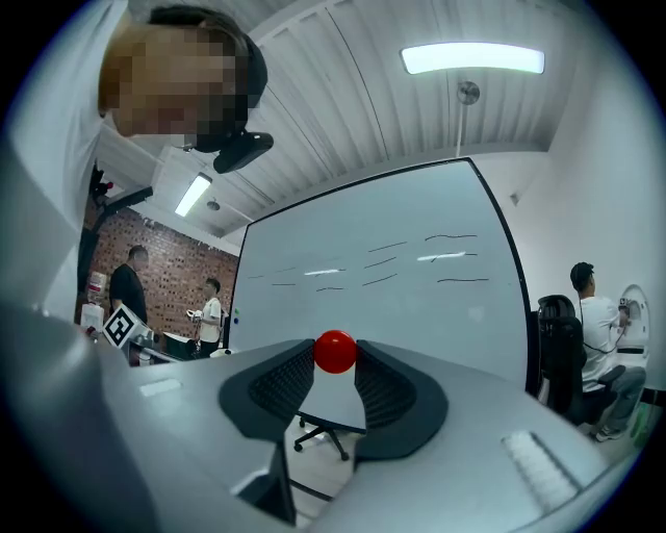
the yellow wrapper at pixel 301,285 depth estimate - Yellow wrapper not visible.
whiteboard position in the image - 395,287
